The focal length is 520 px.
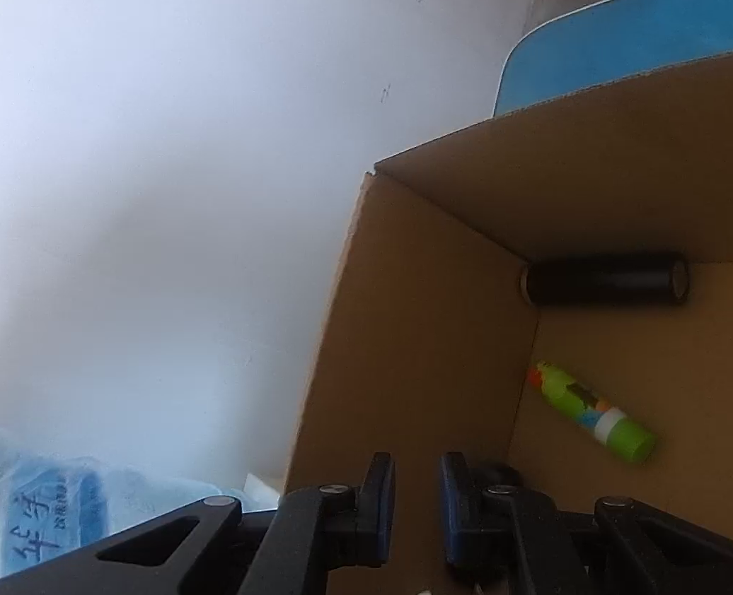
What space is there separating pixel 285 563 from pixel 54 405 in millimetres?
675

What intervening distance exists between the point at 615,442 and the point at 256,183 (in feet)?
2.203

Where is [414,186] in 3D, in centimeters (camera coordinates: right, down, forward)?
(1.8, -4.4, 20.5)

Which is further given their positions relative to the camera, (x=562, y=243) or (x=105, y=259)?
(x=105, y=259)

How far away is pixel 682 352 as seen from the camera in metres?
0.180

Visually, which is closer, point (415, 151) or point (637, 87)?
point (637, 87)

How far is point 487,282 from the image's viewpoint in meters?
0.229

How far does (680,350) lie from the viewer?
18.1cm

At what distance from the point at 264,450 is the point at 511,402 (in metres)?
0.607

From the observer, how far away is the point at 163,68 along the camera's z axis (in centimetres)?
67.0

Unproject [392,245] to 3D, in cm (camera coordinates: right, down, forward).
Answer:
(1.0, -2.0, 20.3)

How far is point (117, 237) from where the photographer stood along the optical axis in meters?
0.650

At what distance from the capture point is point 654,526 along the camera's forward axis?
2.82 inches

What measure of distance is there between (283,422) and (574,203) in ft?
2.231

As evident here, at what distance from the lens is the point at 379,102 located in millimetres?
871

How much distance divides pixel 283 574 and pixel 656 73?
0.129 meters

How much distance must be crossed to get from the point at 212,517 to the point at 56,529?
450mm

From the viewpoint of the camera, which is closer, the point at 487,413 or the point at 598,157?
the point at 598,157

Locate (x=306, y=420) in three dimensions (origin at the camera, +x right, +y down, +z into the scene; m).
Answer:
(-0.021, 0.043, 0.180)

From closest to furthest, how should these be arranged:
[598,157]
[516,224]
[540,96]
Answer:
[598,157] < [516,224] < [540,96]

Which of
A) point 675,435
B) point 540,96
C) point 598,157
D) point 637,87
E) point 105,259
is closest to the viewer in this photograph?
point 637,87

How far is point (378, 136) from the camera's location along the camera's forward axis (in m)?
0.872

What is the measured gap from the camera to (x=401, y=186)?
0.206 m
